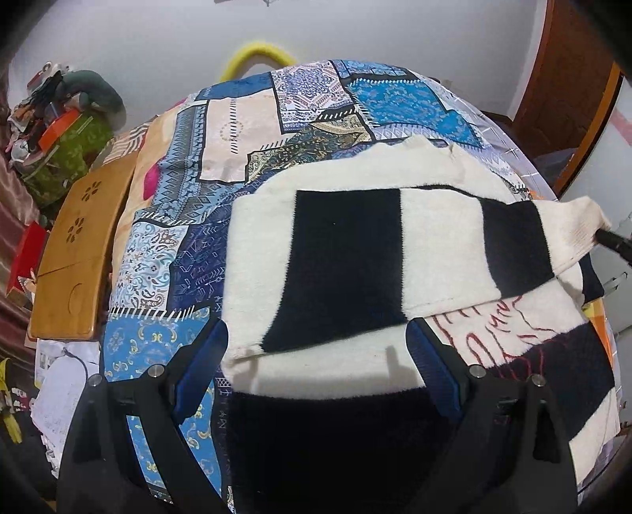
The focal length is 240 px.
Prompt: Camera-to-point column 336, row 301 range? Measure in centimetres. Reply in plain English.
Response: Point column 336, row 301 lies at roughly 18.1cm from the camera.

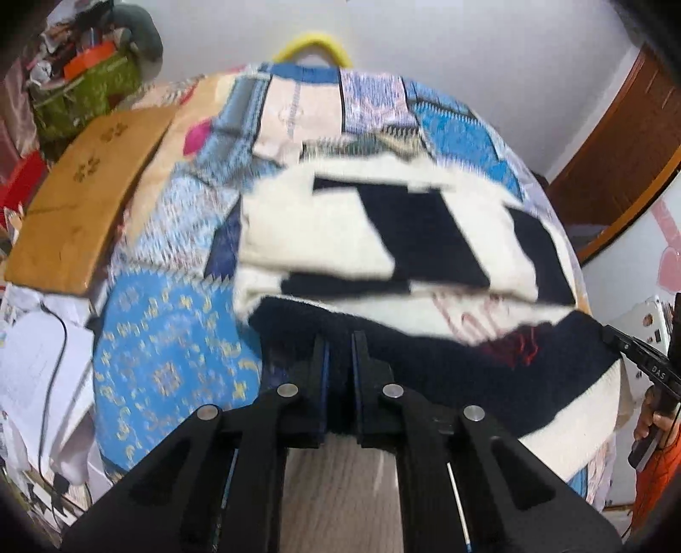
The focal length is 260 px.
Prompt: Camera-to-point column 512, row 256 range? Measure in centimetres. Reply in plain English.
Response: Point column 512, row 256 lies at roughly 24.9cm from the camera.

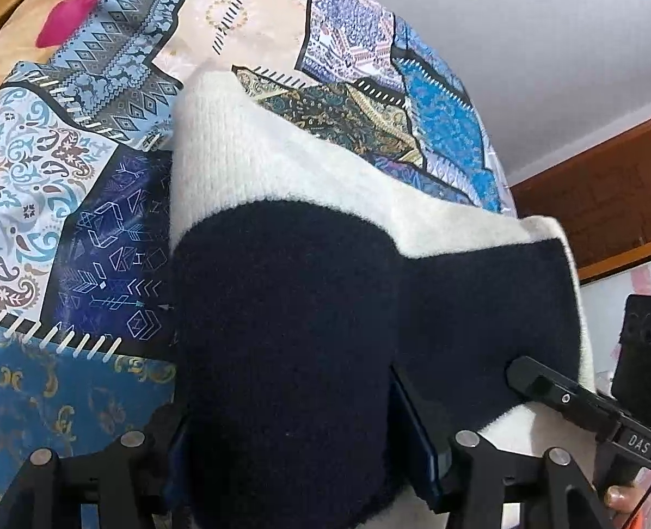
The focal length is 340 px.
Prompt: Camera-to-point column 355, row 440 range? Measure in centimetres. Reply in plain English.
Response: Point column 355, row 440 lies at roughly 8.2cm from the camera.

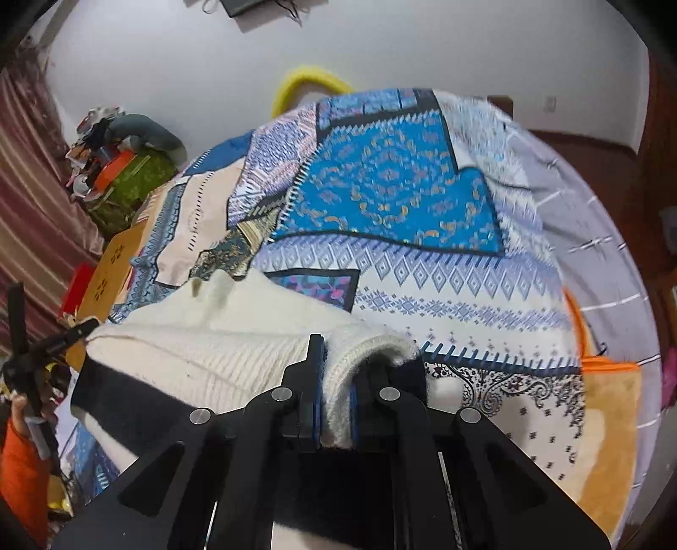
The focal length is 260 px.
Prompt: Camera-to-point column 435, row 308 range? Measure in centimetres. Reply in plain English.
Response: Point column 435, row 308 lies at roughly 19.9cm from the camera.

